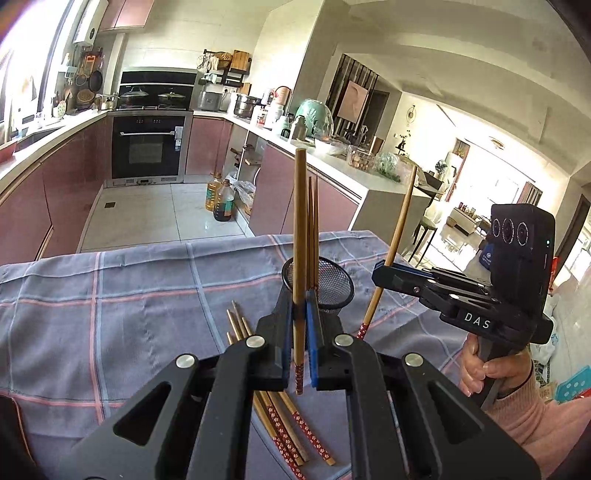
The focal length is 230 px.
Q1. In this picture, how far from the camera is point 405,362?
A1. 63 mm

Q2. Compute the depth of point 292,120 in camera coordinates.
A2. 1383 mm

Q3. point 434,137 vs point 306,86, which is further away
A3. point 434,137

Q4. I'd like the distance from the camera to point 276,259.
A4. 410 mm

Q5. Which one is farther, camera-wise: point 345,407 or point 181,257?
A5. point 181,257

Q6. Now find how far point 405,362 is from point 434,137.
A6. 6190 mm

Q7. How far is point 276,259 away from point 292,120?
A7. 1278 mm

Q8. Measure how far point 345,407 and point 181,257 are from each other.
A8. 324 mm

